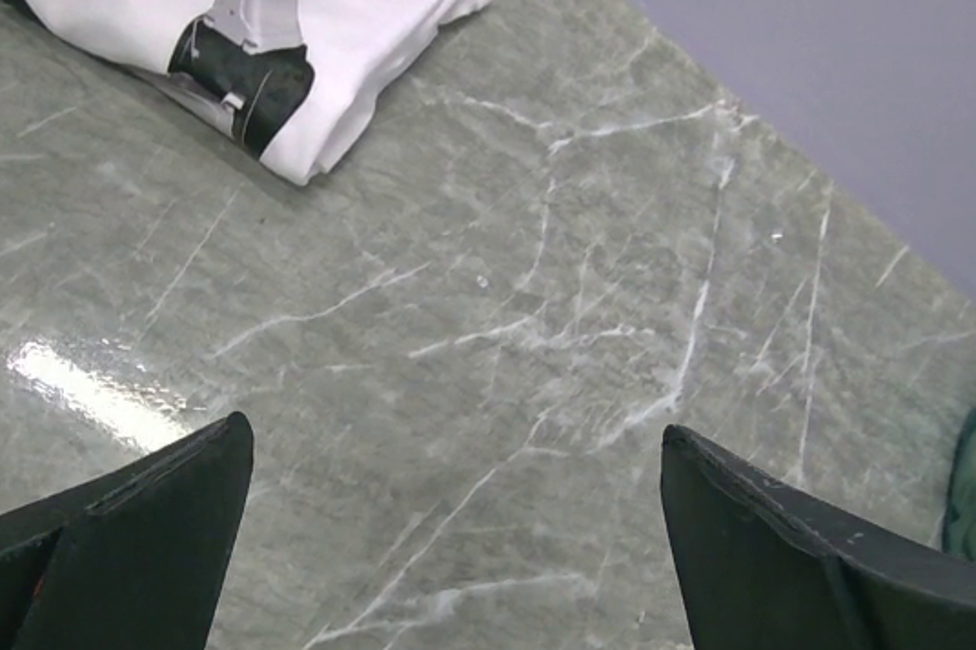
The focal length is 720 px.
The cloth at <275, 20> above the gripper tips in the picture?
yes
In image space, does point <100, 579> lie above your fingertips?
no
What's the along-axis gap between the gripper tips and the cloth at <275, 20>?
27 centimetres
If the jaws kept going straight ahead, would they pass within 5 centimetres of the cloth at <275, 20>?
no
